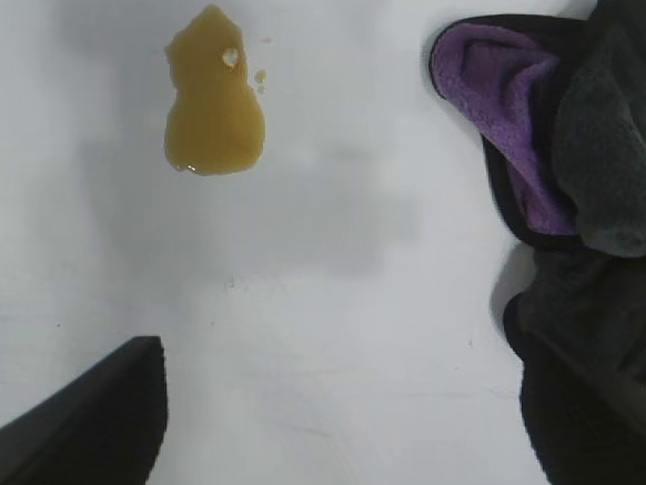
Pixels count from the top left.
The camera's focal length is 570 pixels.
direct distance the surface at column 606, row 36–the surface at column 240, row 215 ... 6.8 in.
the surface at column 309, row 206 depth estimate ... 10.6 in.
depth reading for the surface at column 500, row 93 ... 8.8 in.
